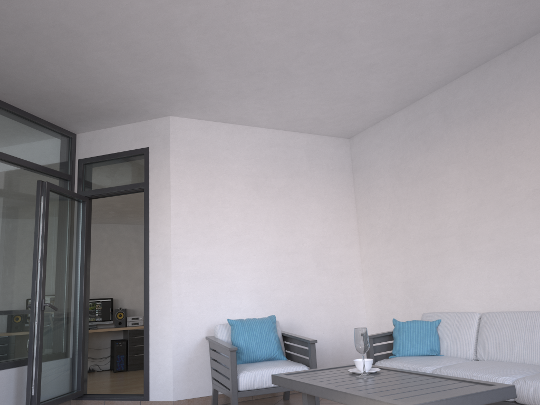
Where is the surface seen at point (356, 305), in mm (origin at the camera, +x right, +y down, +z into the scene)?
(1000, 1189, 5423)

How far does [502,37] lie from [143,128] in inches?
137

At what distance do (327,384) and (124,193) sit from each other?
126 inches

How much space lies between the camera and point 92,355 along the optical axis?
8.46m

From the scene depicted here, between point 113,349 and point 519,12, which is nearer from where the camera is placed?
point 519,12

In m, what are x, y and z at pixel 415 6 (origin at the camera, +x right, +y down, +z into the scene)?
(1.02, -1.37, 3.27)

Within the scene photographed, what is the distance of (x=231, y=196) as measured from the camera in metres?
5.01

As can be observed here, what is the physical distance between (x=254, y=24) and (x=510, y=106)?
87.8 inches

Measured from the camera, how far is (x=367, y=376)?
277cm

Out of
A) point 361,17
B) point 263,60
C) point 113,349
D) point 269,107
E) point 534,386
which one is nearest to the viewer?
point 534,386

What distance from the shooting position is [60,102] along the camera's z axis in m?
4.44

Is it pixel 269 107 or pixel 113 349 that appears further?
pixel 113 349

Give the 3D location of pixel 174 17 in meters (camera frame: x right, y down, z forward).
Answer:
(-0.66, -1.28, 3.24)

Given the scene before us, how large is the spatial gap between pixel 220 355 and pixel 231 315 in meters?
0.68

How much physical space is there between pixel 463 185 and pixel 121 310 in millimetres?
6584

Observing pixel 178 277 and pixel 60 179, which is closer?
pixel 178 277

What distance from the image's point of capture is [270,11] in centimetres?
323

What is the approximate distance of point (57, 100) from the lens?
14.4ft

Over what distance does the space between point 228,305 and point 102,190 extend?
1819mm

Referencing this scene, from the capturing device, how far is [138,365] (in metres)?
8.25

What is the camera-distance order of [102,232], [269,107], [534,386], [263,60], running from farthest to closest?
[102,232] → [269,107] → [263,60] → [534,386]

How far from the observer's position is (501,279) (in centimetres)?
390

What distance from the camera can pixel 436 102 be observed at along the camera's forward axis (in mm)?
4627
